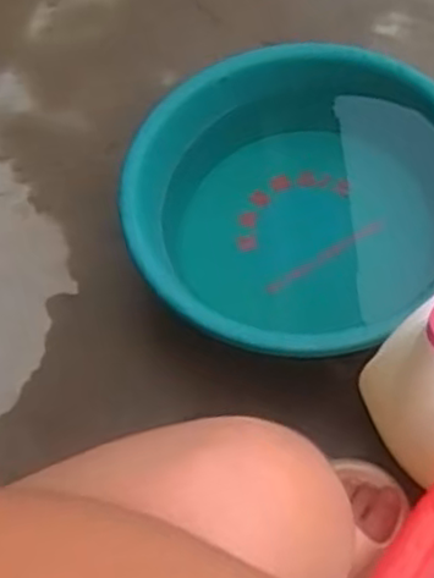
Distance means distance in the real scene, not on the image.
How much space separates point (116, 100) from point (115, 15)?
0.467ft

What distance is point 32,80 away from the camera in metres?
1.077

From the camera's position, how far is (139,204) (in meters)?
0.788

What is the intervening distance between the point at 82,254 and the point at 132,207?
0.152 metres

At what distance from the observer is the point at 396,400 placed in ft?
2.037

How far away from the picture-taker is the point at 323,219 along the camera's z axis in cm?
84.9

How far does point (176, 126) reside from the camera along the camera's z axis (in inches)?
33.48

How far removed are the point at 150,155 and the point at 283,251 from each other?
0.169m

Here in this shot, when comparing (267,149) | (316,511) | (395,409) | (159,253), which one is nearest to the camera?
(316,511)

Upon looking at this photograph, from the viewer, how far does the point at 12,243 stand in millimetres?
937

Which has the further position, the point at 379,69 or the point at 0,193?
the point at 0,193

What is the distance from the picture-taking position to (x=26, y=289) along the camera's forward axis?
2.960 feet

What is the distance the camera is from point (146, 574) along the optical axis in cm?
23.4

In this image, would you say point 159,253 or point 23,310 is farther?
point 23,310

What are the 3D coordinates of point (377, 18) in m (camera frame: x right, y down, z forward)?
(0.213, -0.363, 1.026)

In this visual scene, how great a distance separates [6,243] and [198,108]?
0.268m

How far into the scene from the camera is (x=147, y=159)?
0.811m

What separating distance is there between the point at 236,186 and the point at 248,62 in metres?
0.135

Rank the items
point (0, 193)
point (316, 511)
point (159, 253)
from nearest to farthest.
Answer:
point (316, 511)
point (159, 253)
point (0, 193)

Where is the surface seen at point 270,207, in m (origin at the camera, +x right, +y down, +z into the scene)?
(0.059, -0.090, 0.863)

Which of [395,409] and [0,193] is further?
[0,193]

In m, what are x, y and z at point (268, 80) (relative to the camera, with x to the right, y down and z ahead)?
(0.056, -0.229, 0.856)

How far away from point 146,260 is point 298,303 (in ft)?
0.545
